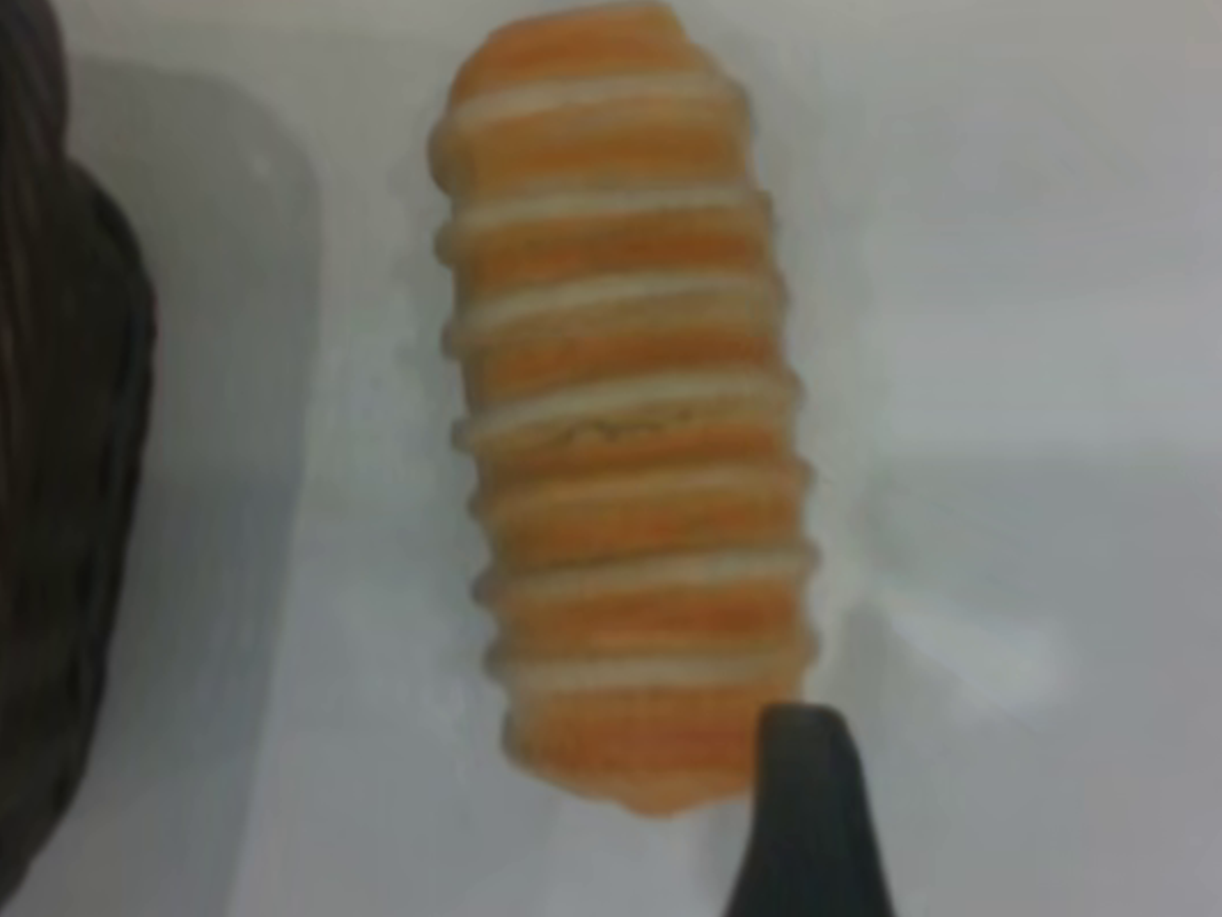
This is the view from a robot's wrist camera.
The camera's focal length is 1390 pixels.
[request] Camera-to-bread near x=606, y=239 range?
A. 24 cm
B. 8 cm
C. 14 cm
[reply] A. 24 cm
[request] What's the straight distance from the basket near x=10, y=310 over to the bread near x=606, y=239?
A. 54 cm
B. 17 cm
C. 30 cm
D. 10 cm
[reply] D. 10 cm
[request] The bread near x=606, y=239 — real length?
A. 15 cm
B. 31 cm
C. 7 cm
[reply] A. 15 cm
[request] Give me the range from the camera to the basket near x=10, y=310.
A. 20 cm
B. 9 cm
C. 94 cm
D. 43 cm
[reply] A. 20 cm
